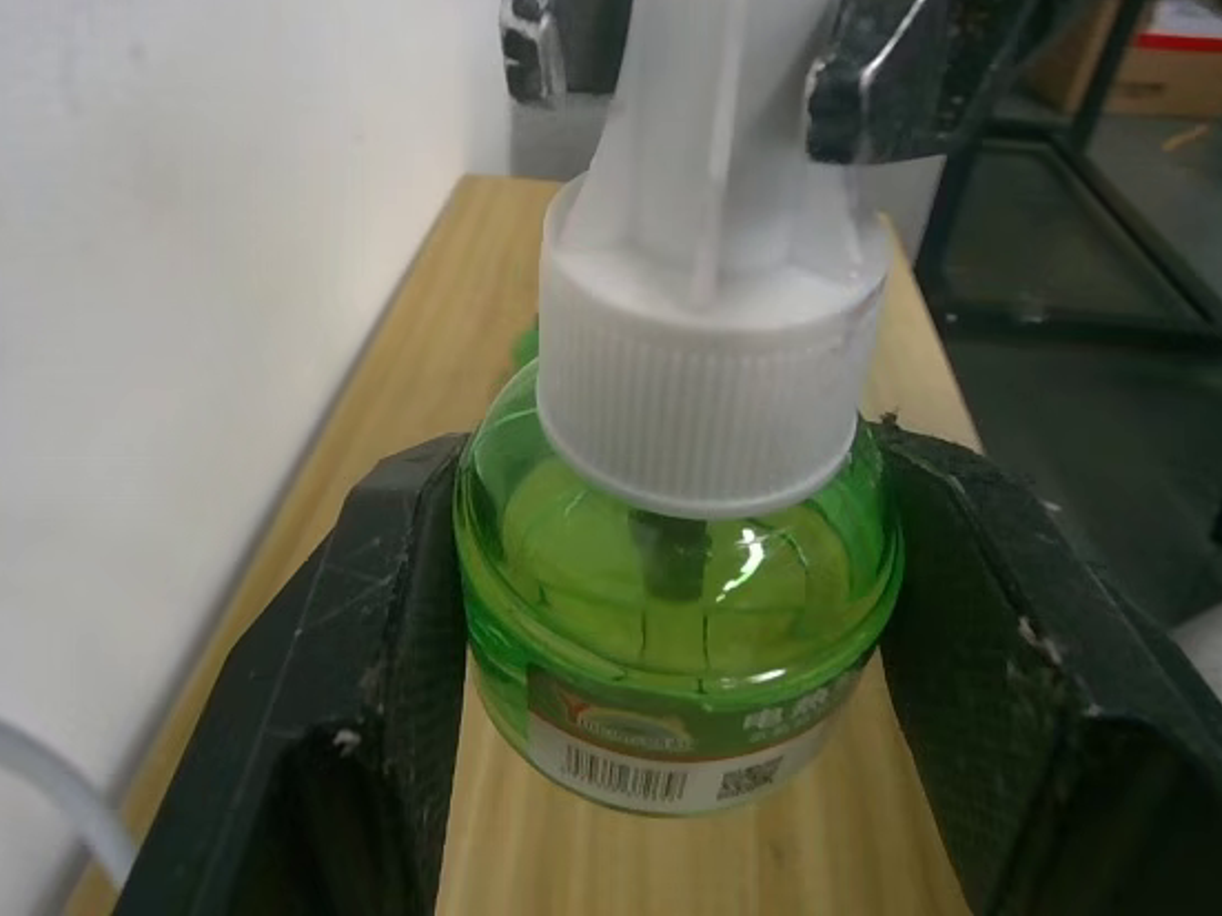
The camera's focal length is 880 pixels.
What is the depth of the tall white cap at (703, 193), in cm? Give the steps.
Real size ≈ 2.1 cm
Endpoints: (586, 173), (876, 225)
Size in pixels = √((876 − 586)² + (225 − 173)²) = 295 px
Distance = focal length × real size ÷ size in pixels = 880 × 2.1 ÷ 295 = 6.3 cm
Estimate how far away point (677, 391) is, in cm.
6.0
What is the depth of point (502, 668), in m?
0.077
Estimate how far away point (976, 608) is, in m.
0.067
